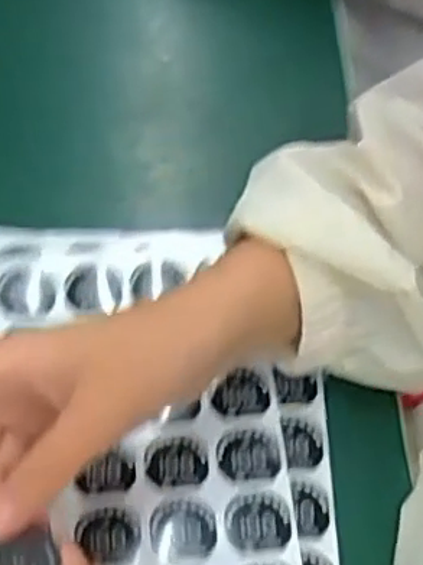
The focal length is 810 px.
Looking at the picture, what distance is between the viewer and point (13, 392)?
0.947 feet

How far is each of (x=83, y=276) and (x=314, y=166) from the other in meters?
0.133

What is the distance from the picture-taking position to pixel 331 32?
26.97 inches

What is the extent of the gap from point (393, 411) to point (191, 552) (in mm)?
112

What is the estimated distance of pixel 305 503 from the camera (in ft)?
1.181

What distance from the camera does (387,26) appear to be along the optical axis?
2.157 ft

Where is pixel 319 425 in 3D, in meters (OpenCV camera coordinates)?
(0.052, 0.068, 0.382)

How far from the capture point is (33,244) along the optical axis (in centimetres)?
42.9

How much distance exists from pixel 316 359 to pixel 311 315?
0.078 ft

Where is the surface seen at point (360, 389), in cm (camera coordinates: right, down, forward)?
(6.8, 5.0, 37.3)

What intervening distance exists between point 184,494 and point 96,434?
0.091 m

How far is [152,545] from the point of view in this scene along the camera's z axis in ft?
1.138

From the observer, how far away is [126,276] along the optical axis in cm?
41.9

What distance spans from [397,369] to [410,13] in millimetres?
387

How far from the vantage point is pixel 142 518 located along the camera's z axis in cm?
35.3

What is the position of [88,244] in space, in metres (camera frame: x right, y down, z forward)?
(-0.065, -0.019, 0.431)

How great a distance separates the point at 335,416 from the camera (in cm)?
36.9
